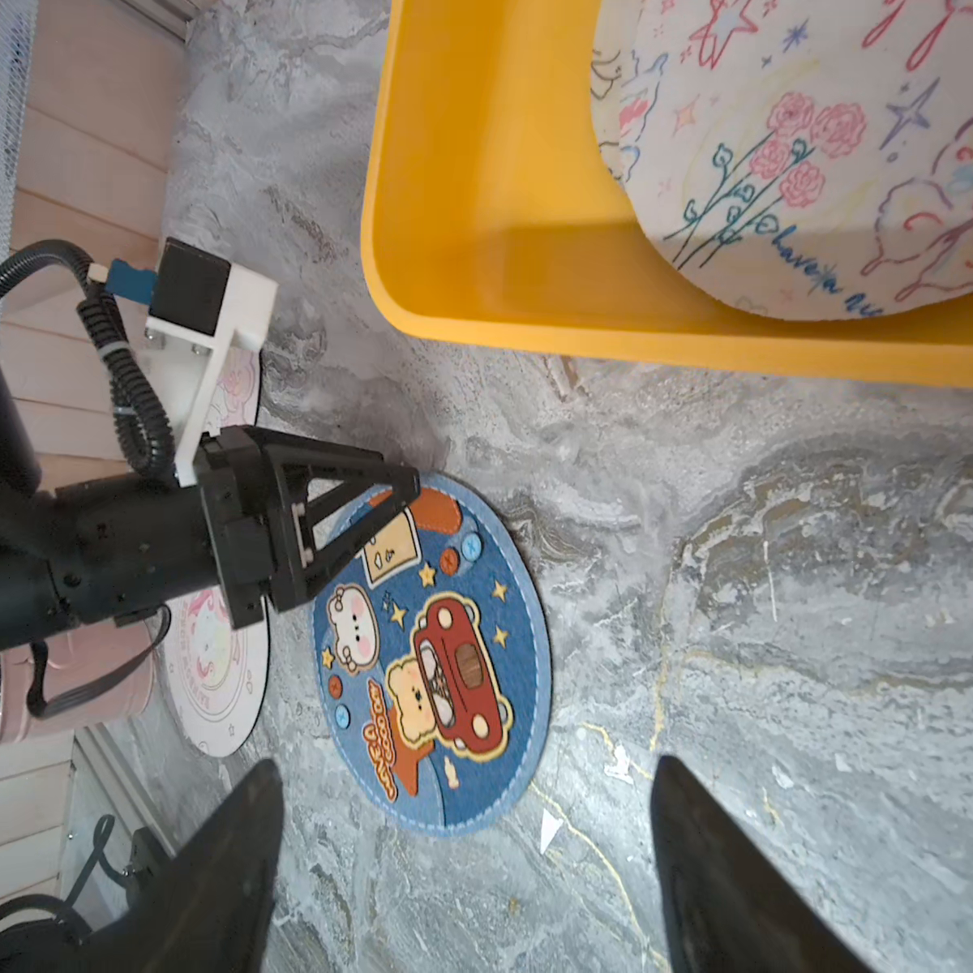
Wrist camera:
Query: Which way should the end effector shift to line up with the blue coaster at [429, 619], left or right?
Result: left
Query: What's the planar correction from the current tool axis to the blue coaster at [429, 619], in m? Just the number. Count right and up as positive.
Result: -0.028, -0.111
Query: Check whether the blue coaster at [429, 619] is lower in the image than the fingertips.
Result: no
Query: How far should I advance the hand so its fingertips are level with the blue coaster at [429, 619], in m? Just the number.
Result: 0.174
